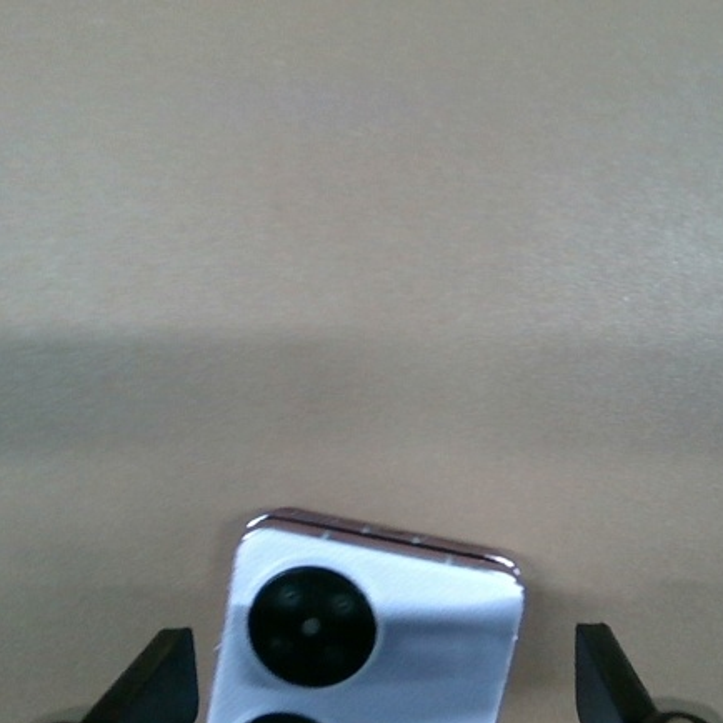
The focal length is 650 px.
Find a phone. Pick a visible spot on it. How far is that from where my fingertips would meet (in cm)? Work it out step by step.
Where the fingertips would meet: pixel (386, 637), depth ~ 16.4 cm
Phone: pixel (370, 637), depth ~ 15.6 cm
Ahead = object depth - fingertip depth = 15.6 - 16.4 = -0.8 cm
Right of the fingertips ~ -0.3 cm
Down from the fingertips ~ -0.3 cm
Straight-line distance = sqrt(ahead**2 + right**2 + down**2) = sqrt((-0.8)**2 + (-0.3)**2 + (-0.3)**2) = 0.9 cm
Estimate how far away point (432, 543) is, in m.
0.168
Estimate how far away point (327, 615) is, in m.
0.155
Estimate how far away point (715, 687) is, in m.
0.179
